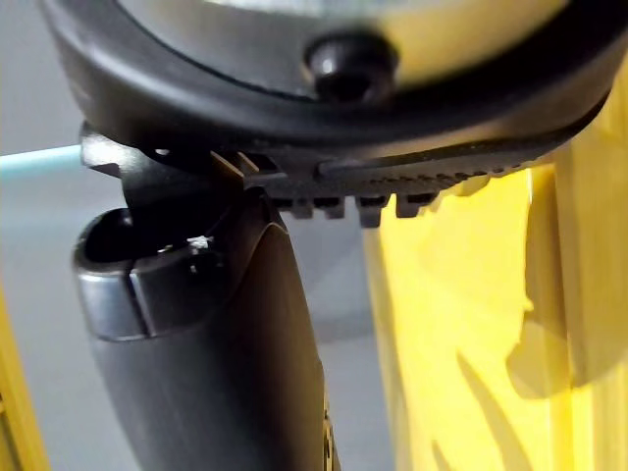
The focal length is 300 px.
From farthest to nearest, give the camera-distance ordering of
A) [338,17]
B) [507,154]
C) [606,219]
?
1. [606,219]
2. [507,154]
3. [338,17]

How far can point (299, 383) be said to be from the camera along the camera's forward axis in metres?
0.074

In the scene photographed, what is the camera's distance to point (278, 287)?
0.072 m

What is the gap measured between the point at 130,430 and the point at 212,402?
0.021 metres

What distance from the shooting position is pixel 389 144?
6.1 centimetres

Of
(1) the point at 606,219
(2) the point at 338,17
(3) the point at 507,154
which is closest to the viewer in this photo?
(2) the point at 338,17

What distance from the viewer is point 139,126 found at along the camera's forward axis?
0.202 feet

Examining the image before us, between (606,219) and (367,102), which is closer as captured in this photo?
(367,102)

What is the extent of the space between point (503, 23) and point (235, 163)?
0.193ft

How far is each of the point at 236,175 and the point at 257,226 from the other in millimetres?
13

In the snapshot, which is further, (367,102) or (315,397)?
(315,397)

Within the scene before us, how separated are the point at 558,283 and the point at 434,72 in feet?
0.324

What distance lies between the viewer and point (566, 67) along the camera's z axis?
5.4 centimetres

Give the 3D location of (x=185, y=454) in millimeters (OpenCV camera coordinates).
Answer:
(-29, 47, 64)

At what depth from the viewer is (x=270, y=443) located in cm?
6.7

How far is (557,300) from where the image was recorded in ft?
0.367

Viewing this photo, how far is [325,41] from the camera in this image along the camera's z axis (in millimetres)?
51

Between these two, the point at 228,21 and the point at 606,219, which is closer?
the point at 228,21

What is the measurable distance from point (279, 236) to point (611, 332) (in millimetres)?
117

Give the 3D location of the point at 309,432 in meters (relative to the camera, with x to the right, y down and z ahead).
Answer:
(-0.003, 0.049, 0.076)

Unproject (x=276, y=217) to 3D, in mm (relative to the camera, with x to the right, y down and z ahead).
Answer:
(-12, -6, 78)

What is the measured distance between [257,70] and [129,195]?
4.1 centimetres

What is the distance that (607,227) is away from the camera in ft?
0.319
